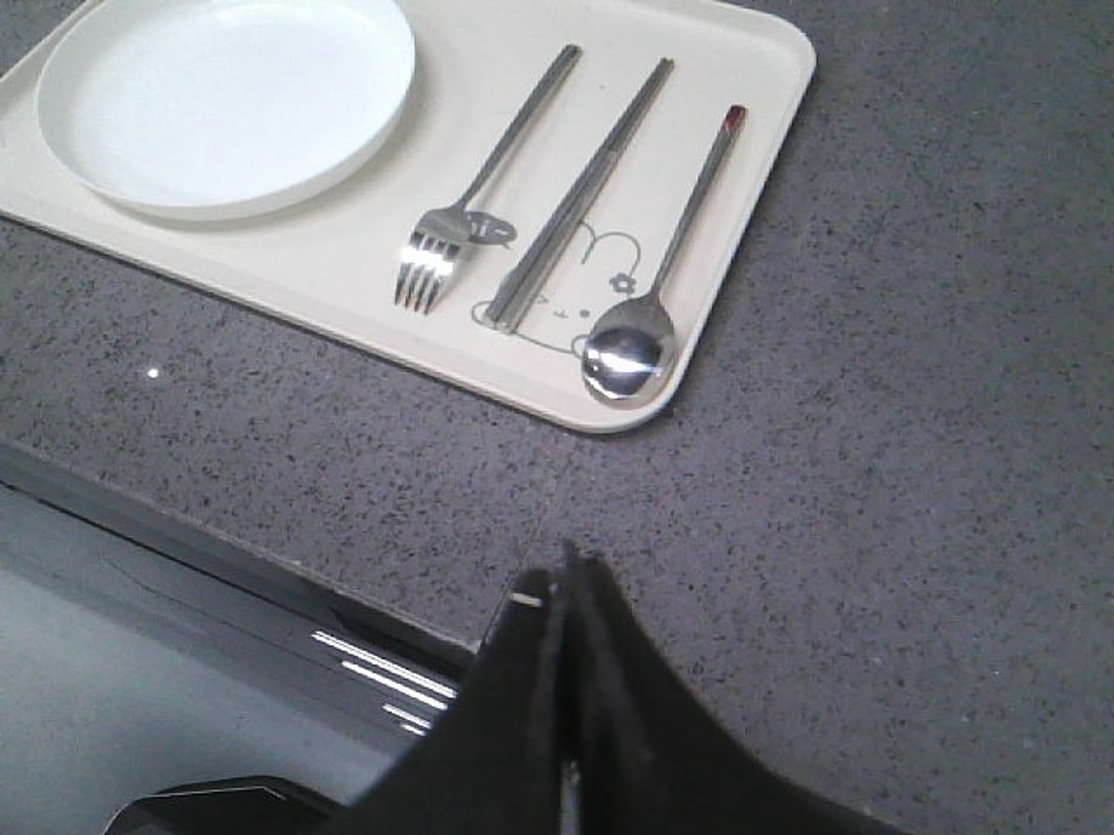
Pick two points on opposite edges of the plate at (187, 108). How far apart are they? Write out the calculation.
True span ≈ 18.4 cm
Edges: (37, 110), (399, 110)
Span in the image = 399 - 37 = 362 px
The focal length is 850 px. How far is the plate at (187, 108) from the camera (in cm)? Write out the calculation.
Distance = focal length * true span / span in the image = 850 * 18.4 / 362 = 43.2 cm
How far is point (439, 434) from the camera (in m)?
0.346
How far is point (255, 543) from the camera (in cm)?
32.3
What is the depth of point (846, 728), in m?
0.286
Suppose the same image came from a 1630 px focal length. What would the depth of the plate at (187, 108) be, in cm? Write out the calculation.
Distance = focal length * true span / span in the image = 1630 * 18.4 / 362 = 82.9 cm
